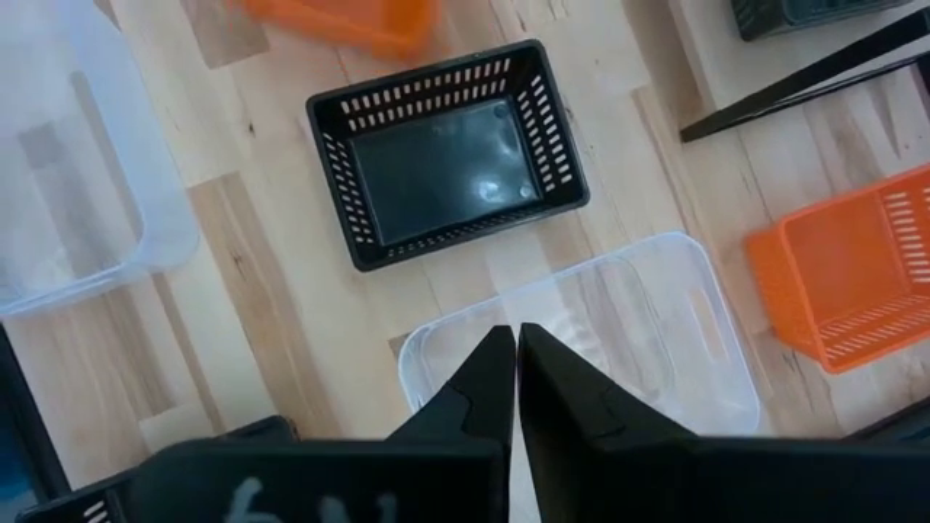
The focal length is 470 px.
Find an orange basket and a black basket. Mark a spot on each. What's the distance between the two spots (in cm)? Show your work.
Orange basket: at (837, 259), depth ≈ 37.8 cm
Black basket: at (443, 137), depth ≈ 35.1 cm
Offset in the image plane ≈ 33.0 cm
Depth offset = 37.8 - 35.1 = 2.7 cm
Distance = sqrt(offset in the image plane^2 + depth offset^2) = sqrt(33.0^2 + 2.7^2) = 33.1 cm
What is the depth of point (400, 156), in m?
0.347
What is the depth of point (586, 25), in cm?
36.4
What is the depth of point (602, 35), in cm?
36.5
